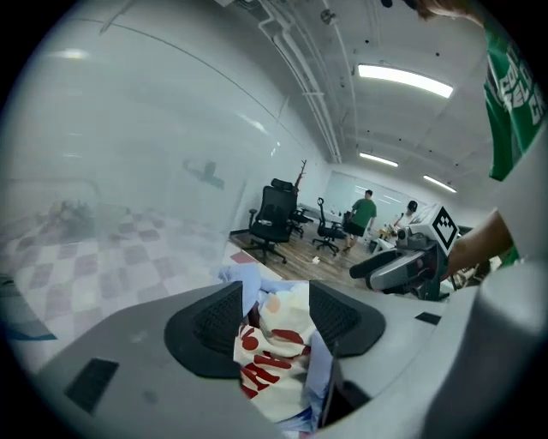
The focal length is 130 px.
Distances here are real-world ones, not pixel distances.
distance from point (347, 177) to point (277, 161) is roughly 3.54 m
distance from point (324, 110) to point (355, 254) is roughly 3.51 m
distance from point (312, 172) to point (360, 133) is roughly 2.19 m
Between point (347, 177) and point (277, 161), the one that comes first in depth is point (277, 161).
